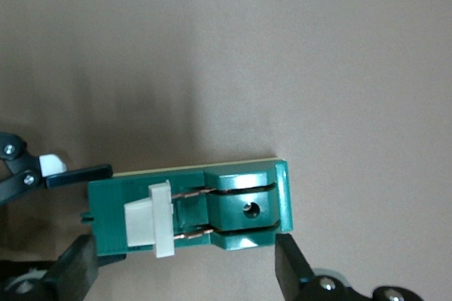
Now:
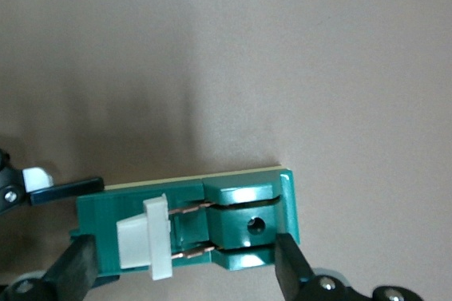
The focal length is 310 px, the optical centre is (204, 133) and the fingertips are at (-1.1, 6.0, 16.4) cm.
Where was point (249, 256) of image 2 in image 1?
[245, 238]
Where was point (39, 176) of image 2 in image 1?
[54, 162]
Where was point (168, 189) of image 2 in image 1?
[171, 176]
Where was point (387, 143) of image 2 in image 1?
[379, 137]
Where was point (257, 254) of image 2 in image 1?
[252, 236]
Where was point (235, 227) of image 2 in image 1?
[232, 211]
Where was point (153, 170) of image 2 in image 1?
[158, 159]
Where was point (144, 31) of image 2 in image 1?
[151, 30]
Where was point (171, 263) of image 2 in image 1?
[173, 242]
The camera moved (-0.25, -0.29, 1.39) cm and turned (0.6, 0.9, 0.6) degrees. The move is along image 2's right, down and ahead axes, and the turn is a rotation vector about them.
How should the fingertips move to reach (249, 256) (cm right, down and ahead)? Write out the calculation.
Same point in image 1: (245, 238)
Lens distortion: small
With the camera's turn undone = (245, 238) rotated by (-0.6, -0.9, -0.6) degrees = (241, 241)
Shift in y = 241 - 256 = -15 px
Pixels from centre = 241 - 133 = 108 px
Depth = (focal length · move down - pixels from centre · move ahead) / shift = (310 · (-0.29) - 108 · 1.39) / (-15) = (-89.9 - 150.12) / (-15) = -240.02 / (-15) = 16.0 cm
Right of the camera = (x - centre x) · depth / focal length = (249 - 204) · 16.0 / 310 = 2.3 cm
Down from the camera = (y - centre y) · depth / focal length = (256 - 133) · 16.0 / 310 = 6.3 cm
Offset = (right, down, depth) - fingertips = (2.3, 6.3, 16.0) - (-1.1, 6.0, 16.4) = (3.4, 0.3, -0.4) cm
Is that point where the fingertips would close? maybe
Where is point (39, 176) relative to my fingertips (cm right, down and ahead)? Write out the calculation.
Same point in image 1: (54, 162)
Lens distortion: small
With the camera's turn undone = (54, 162) rotated by (-0.6, -0.9, -0.6) degrees = (48, 167)
Shift in x = 48 - 39 = 9 px, too small to triangulate
Estimated depth ≈ 15.8 cm
Right of the camera = (x - centre x) · depth / focal length = (39 - 204) · 15.8 / 310 = -8.4 cm
Down from the camera = (y - centre y) · depth / focal length = (176 - 133) · 15.8 / 310 = 2.2 cm
Offset = (right, down, depth) - fingertips = (-8.4, 2.2, 15.8) - (-1.1, 6.0, 16.4) = (-7.3, -3.8, -0.6) cm
Is that point where the fingertips would close? no
